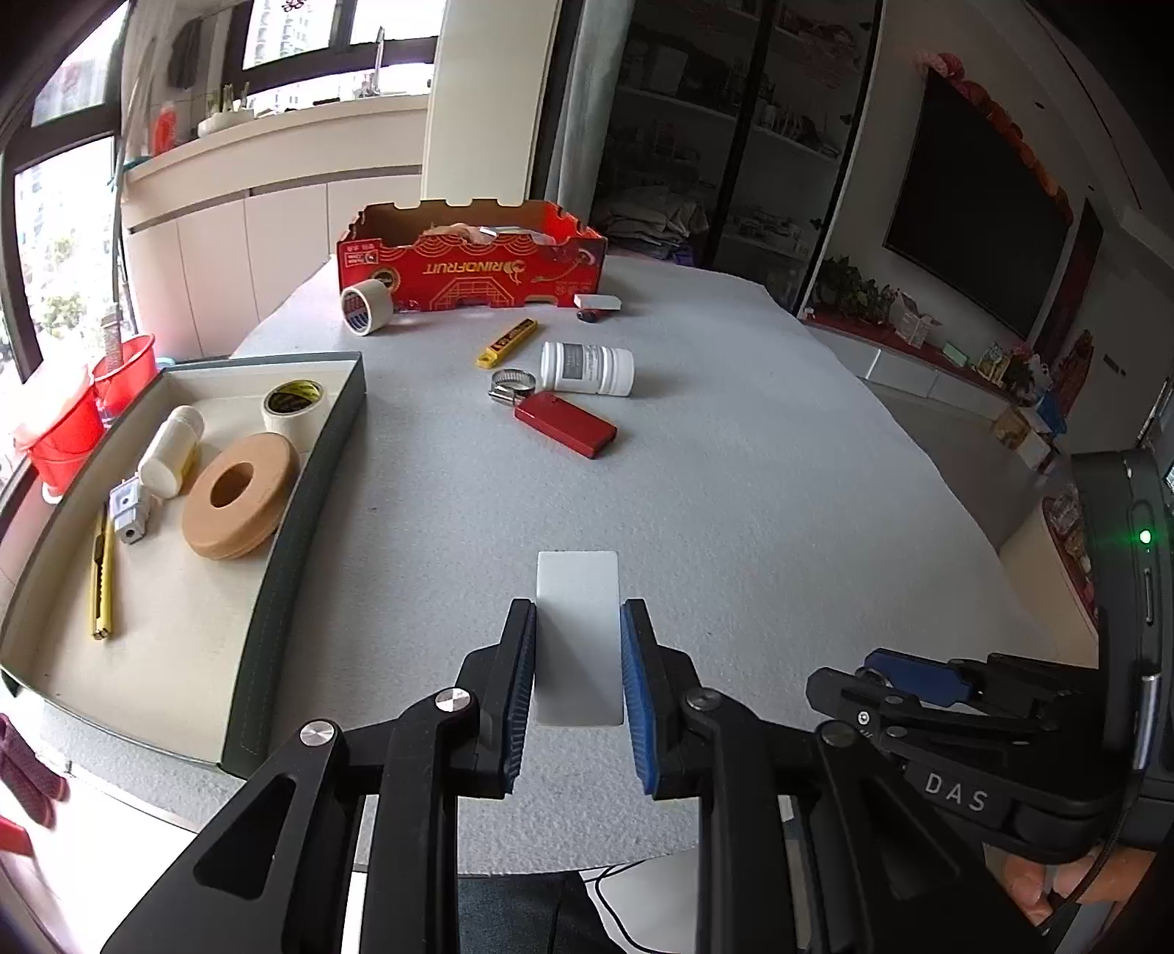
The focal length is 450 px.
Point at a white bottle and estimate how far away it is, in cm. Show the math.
Pixel: (585, 369)
Edges: (541, 365), (633, 372)
Span in the image = sqrt((633 - 541)^2 + (372 - 365)^2) = 92 px
Real span ≈ 7.2 cm
Depth = focal length * real span / span in the image = 450 * 7.2 / 92 = 35.2 cm
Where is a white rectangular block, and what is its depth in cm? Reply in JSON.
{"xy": [577, 660], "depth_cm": 11.6}
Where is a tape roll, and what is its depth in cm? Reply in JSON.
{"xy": [368, 306], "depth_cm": 35.9}
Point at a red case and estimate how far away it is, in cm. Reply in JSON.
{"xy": [552, 415], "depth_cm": 31.3}
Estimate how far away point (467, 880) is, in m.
0.124
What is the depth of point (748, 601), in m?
0.238
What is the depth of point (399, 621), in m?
0.199
